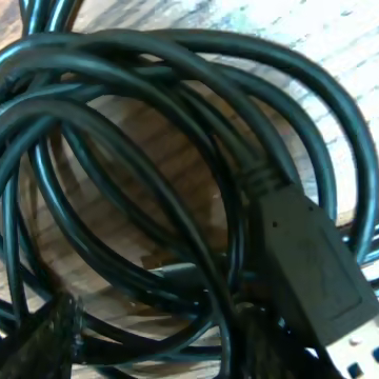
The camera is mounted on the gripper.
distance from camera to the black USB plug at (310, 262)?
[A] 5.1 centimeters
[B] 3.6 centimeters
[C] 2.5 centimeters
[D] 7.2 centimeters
D
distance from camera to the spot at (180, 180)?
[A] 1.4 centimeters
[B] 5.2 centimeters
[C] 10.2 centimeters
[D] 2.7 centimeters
C
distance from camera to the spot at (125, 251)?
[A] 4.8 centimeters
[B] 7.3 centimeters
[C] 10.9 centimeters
C
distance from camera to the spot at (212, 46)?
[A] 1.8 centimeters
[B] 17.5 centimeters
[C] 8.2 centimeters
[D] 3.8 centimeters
C
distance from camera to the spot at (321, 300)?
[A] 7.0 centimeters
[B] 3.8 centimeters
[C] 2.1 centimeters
A
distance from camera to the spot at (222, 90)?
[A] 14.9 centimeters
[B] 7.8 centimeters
B
